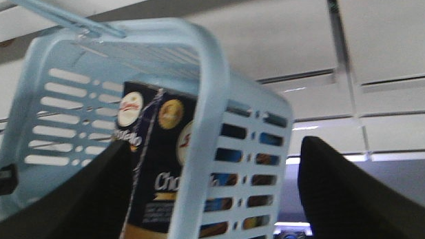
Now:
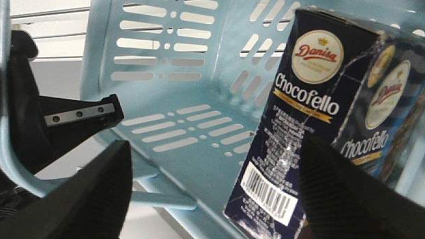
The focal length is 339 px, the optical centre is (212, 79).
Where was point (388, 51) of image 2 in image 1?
[172, 103]
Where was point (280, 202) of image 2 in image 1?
hidden
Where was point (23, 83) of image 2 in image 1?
moved
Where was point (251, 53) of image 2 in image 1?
hidden
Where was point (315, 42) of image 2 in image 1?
[130, 99]
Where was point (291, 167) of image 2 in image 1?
hidden
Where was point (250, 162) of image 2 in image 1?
hidden
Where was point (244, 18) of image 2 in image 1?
hidden
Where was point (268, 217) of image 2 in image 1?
out of view
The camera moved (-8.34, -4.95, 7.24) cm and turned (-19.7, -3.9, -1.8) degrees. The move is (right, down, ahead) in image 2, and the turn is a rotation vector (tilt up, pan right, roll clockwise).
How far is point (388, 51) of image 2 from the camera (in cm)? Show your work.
In image 1: (172, 103)
Lens distortion: small
Corrected for the turn = (172, 103) rotated by (19.7, 3.9, 1.8) degrees = (196, -17)
Parallax in x = 196 - 388 = -192 px
Pixels from centre = 196 - 212 = -16 px
Depth = (focal length × move right - pixels from centre × move ahead) / parallax = (339 × (-8.34) - (-16) × 7.24) / (-192) = (-2827.26 - (-115.84)) / (-192) = -2711.42 / (-192) = 14.1 cm
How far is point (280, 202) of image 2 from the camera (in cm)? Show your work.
In image 1: hidden, so can't triangulate
Depth ≈ 16.2 cm
